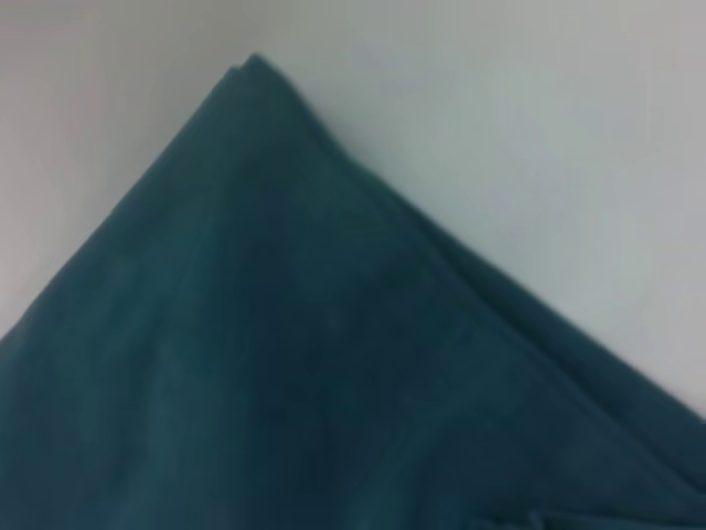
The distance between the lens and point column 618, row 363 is 9.2 inches.
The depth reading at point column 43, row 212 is 9.1 inches.
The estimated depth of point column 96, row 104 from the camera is 9.5 inches.
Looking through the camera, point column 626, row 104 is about 10.1 inches away.
